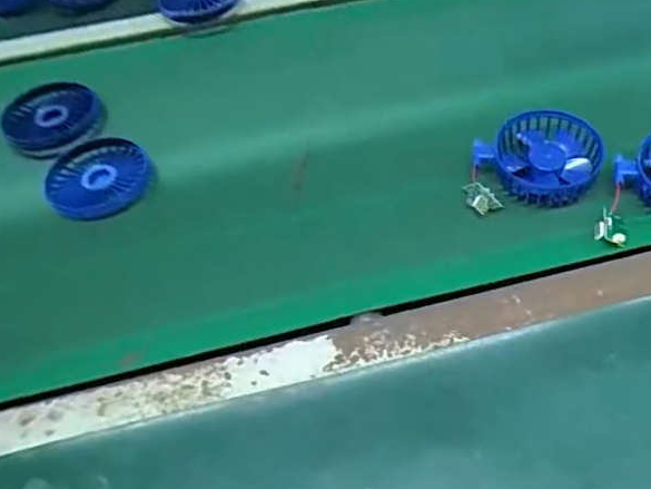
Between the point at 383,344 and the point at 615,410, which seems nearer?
the point at 615,410

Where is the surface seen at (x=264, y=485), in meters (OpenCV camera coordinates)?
(-0.035, 0.146, 0.383)

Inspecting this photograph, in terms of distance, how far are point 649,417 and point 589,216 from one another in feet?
0.555

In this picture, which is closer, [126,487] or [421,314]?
[126,487]

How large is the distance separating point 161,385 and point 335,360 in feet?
0.386

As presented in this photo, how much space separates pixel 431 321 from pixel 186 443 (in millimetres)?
181

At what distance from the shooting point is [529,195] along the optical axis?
0.484 m

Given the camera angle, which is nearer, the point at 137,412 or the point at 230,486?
the point at 230,486

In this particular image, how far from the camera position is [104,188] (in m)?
0.570

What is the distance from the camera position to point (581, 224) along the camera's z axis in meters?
0.479

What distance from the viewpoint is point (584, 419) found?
0.381m

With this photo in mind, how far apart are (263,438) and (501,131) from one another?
317 millimetres

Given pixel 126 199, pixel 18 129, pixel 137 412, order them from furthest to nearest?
pixel 18 129
pixel 126 199
pixel 137 412

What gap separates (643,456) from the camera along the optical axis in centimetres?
36.2

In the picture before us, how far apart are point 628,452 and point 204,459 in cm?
26.5

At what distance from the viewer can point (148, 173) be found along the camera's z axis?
575mm

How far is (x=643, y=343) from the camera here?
40.9 cm

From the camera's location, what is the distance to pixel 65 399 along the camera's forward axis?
1.464 feet

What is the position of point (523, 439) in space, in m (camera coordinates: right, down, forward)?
(0.126, 0.125, 0.379)

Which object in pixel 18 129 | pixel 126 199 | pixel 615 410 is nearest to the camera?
pixel 615 410

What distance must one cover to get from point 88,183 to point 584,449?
1.471 feet

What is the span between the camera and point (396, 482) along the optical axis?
14.93 inches

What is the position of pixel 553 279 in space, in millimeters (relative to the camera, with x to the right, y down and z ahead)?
(172, 26, 450)
